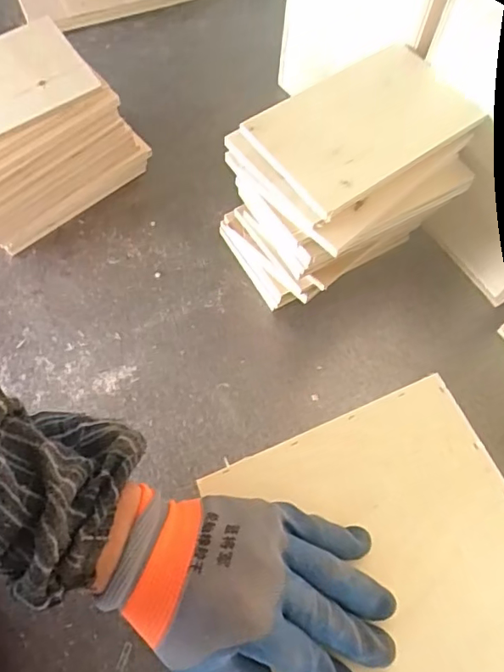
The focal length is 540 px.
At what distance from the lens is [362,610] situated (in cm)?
33.3

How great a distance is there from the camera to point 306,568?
320 mm

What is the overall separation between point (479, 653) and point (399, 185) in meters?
0.349

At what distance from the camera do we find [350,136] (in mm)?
448

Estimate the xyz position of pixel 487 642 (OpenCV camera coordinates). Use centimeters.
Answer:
(15.2, 19.9, 34.7)

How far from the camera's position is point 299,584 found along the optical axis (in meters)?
0.313

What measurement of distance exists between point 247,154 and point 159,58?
0.392 metres

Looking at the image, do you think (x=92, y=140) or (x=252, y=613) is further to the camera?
(x=92, y=140)

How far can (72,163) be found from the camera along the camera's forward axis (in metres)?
0.531

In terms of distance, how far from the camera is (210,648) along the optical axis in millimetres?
294

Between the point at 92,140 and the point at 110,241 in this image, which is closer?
the point at 92,140

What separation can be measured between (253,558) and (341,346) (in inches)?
11.76

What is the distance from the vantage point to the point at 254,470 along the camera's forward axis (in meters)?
0.380

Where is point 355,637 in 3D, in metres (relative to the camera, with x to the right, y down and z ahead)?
(0.062, 0.181, 0.321)

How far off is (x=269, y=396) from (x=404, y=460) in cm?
17.4

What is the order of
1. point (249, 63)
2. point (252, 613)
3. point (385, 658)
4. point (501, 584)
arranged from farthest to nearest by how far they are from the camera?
point (249, 63)
point (501, 584)
point (385, 658)
point (252, 613)

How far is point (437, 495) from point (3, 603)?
37.9 centimetres

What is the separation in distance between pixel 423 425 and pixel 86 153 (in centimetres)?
40.7

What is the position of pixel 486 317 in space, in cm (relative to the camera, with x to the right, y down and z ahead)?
(26.0, -2.0, 59.4)

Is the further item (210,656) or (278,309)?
(278,309)

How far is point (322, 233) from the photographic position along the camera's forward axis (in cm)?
42.7

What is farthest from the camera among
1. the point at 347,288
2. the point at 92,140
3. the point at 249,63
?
the point at 249,63

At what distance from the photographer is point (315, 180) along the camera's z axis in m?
0.425
